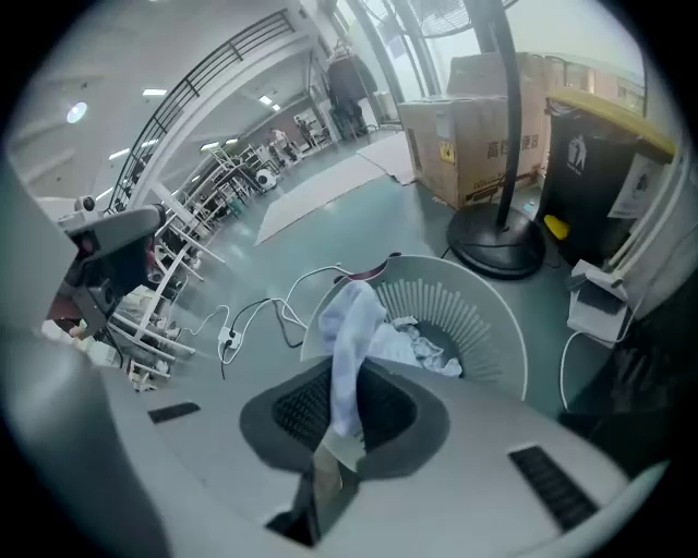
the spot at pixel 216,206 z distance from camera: 387 centimeters.
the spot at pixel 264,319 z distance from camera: 79 centimeters.
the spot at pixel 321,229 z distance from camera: 104 centimeters.
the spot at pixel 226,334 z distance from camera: 80 centimeters.
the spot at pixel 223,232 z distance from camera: 266 centimeters.
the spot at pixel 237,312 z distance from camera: 94 centimeters.
